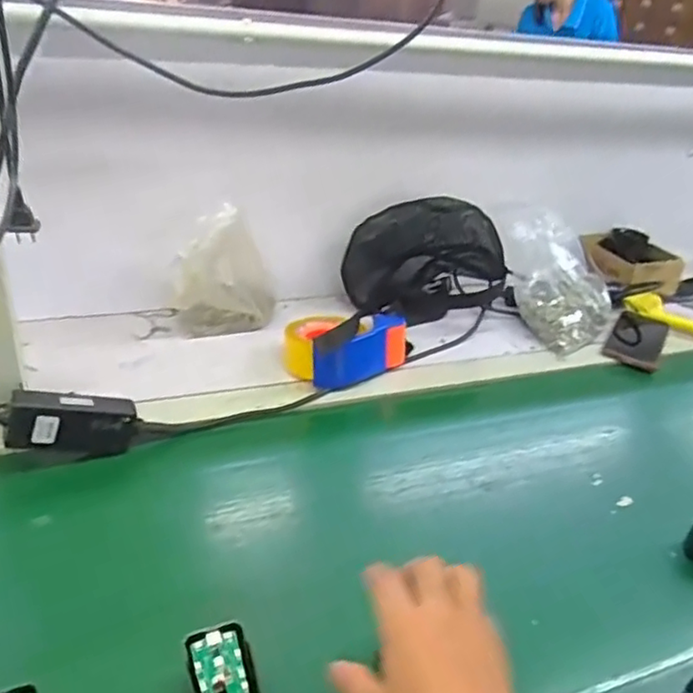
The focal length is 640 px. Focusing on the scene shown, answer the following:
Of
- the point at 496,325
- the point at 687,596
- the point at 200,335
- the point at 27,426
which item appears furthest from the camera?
the point at 496,325

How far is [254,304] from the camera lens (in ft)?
2.93

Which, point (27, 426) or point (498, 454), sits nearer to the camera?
point (27, 426)

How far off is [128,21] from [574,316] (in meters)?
0.70

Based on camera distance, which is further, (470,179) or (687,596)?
(470,179)

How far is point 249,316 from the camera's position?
2.904ft

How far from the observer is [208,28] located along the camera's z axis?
29.86 inches

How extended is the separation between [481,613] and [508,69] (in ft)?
4.89

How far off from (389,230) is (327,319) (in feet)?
0.65

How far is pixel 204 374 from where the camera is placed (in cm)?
80.5

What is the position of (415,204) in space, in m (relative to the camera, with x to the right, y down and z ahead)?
(0.104, -0.213, 0.958)

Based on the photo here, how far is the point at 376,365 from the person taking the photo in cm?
81.9

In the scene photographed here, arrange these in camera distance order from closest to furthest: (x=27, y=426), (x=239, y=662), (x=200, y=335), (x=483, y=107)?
(x=239, y=662)
(x=27, y=426)
(x=200, y=335)
(x=483, y=107)

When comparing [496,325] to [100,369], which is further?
[496,325]

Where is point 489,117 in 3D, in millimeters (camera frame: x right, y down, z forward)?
(424, -679, 1885)

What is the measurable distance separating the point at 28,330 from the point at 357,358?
0.42m

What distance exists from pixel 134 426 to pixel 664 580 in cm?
59.4

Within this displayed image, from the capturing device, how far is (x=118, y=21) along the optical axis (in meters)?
0.73

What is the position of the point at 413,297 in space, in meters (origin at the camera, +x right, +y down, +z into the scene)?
(0.111, -0.080, 1.048)

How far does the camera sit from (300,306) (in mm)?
979

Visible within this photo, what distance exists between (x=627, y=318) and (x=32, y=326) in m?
0.93

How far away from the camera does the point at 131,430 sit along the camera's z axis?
2.144 feet

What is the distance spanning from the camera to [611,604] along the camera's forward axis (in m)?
0.73
